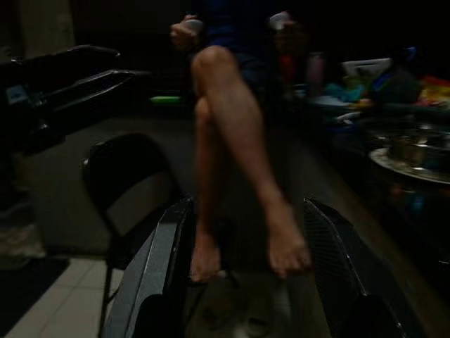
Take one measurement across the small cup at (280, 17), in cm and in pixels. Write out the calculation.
True span ≈ 6.8 cm
Edge pixels: (271, 27), (287, 12)
Apparent span = sqrt((287 - 271)^2 + (27 - 12)^2) = 22 px
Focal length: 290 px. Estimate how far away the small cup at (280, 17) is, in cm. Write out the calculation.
Depth = focal length * true span / apparent span = 290 * 6.8 / 22 = 89.6 cm
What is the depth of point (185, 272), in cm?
8.9
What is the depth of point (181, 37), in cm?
97.6
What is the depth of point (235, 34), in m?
1.060
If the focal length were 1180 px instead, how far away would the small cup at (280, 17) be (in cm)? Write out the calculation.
Depth = focal length * true span / apparent span = 1180 * 6.8 / 22 = 364.7 cm
